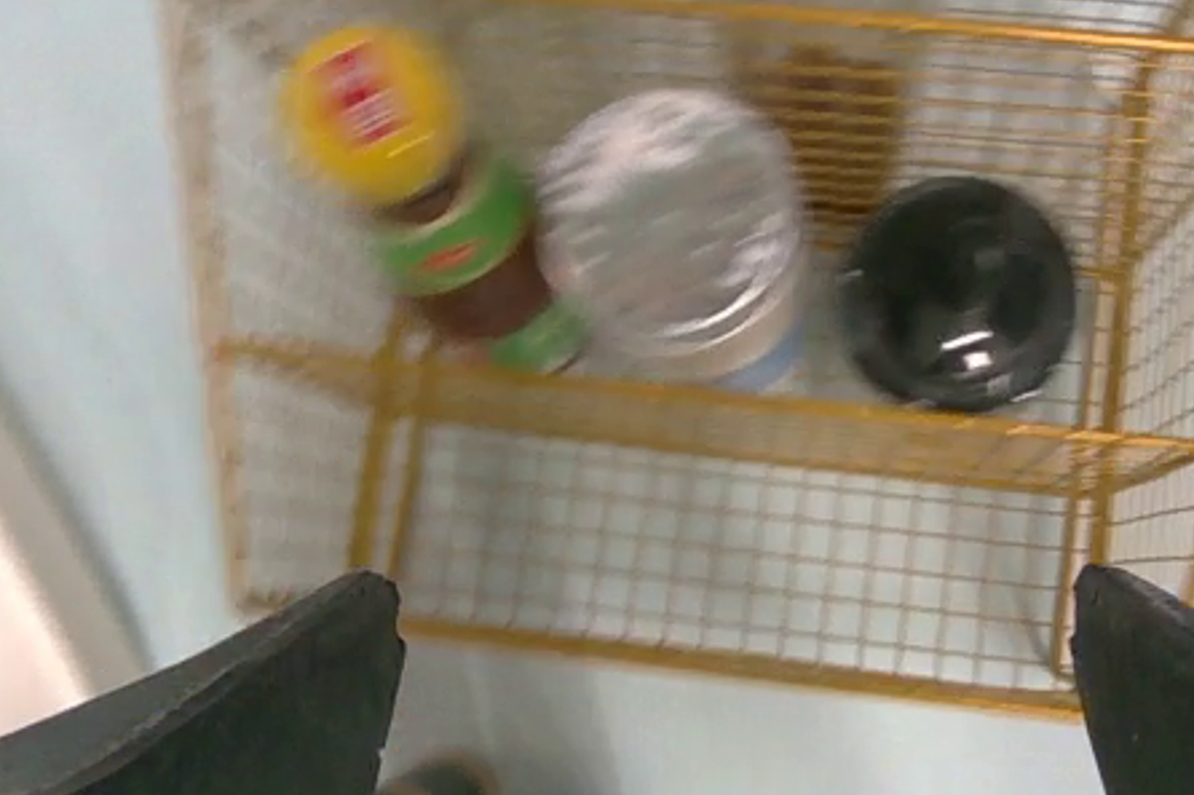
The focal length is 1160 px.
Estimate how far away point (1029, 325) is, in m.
0.284
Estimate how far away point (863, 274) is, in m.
0.291
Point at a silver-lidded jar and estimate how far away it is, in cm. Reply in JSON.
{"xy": [667, 183], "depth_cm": 25.6}
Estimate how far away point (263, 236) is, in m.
0.448
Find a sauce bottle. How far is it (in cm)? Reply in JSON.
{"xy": [376, 111], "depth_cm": 22.0}
